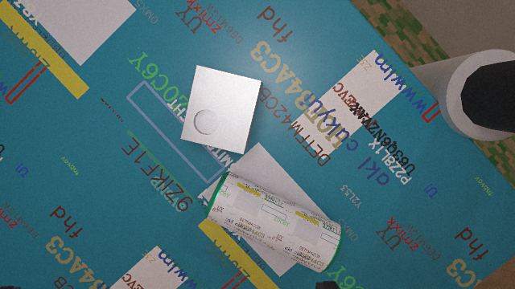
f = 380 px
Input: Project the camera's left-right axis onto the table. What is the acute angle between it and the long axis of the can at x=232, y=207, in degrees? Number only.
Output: 26
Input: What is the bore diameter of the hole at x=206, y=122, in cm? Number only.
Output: 2.3
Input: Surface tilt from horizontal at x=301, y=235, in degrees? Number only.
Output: 15
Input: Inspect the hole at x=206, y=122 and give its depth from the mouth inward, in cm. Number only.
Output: 0.8
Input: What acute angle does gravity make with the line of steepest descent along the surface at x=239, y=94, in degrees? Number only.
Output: 90
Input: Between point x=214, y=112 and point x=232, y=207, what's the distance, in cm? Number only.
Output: 9.2
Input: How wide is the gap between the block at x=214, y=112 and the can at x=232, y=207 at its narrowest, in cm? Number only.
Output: 2.6
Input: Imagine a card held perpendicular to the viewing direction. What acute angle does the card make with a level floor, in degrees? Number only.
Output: 7
